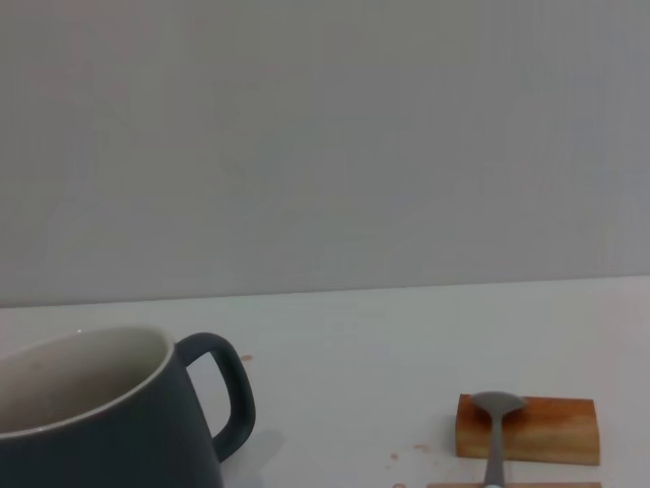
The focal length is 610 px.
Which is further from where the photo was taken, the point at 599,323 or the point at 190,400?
the point at 599,323

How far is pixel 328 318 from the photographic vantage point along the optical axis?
0.458 metres

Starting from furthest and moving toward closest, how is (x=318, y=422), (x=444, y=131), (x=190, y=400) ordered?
(x=444, y=131) → (x=318, y=422) → (x=190, y=400)

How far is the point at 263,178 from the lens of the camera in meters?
0.481

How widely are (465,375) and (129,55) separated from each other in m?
0.331

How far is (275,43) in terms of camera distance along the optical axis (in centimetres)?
44.1

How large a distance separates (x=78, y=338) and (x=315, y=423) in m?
0.133

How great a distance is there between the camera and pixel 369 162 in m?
0.465

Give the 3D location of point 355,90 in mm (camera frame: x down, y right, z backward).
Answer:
(-112, 17, -447)

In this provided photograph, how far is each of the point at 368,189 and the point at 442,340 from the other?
134 mm

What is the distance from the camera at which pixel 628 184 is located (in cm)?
44.7

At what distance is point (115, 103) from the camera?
1.562ft

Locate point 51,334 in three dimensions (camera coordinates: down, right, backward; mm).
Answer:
(71, -222, -492)

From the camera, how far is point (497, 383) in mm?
346

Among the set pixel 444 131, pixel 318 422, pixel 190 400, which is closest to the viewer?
pixel 190 400

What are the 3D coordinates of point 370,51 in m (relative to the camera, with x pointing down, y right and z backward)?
(-0.137, 0.027, -0.435)

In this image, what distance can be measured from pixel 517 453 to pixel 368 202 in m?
0.242

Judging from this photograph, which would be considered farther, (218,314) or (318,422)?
(218,314)

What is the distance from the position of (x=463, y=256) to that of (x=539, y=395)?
168 millimetres

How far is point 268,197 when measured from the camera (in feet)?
1.598

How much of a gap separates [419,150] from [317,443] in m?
0.236

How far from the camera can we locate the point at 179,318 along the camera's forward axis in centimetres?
49.2
